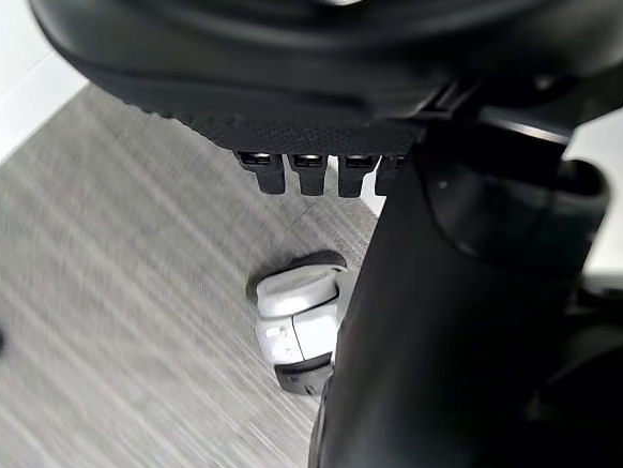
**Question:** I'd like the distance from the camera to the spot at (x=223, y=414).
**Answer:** 603 mm or so.

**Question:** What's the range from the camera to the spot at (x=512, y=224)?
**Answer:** It's 48 mm away.

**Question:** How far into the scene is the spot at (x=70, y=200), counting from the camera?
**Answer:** About 612 mm from the camera.

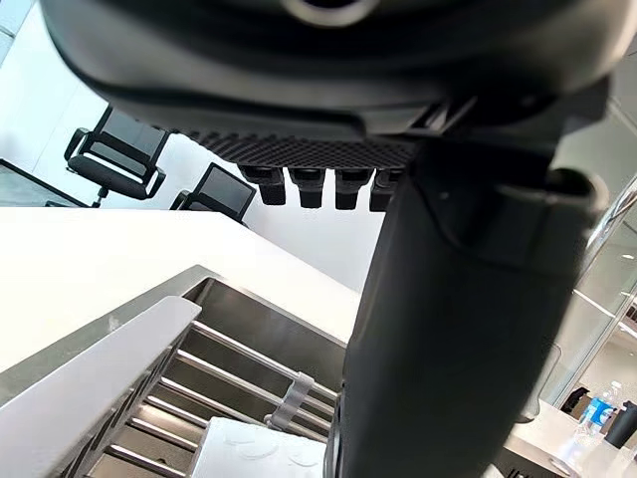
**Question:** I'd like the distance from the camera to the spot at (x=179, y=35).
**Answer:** 39 mm or so.

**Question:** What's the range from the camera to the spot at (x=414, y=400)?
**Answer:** It's 55 mm away.

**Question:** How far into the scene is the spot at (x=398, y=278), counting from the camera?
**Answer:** About 54 mm from the camera.

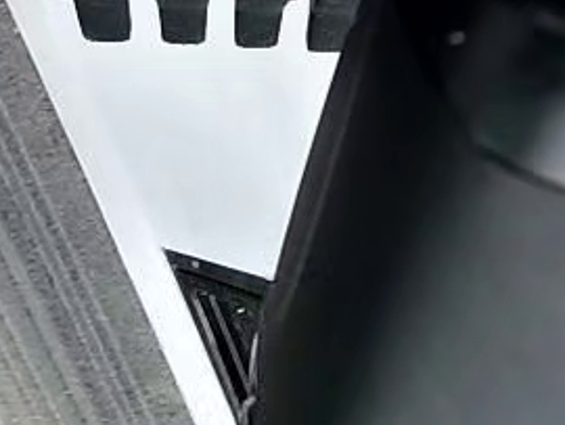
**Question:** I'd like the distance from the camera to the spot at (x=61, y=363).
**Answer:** 660 mm or so.

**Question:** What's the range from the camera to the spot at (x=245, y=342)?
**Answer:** It's 535 mm away.

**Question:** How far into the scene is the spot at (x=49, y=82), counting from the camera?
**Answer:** About 590 mm from the camera.

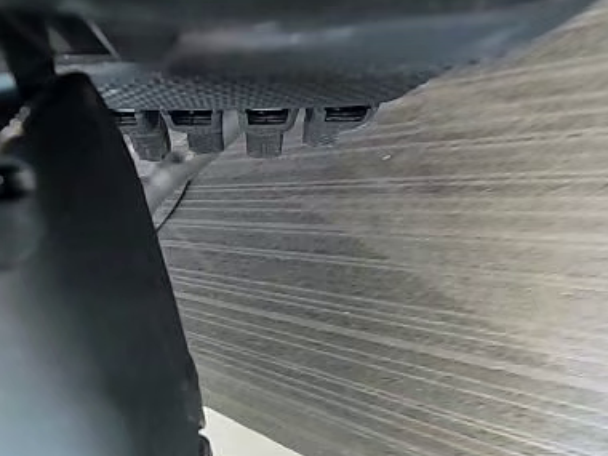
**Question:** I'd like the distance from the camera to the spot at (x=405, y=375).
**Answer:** 729 mm or so.

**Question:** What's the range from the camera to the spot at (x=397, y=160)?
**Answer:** It's 707 mm away.

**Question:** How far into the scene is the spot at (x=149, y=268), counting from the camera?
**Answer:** About 66 mm from the camera.

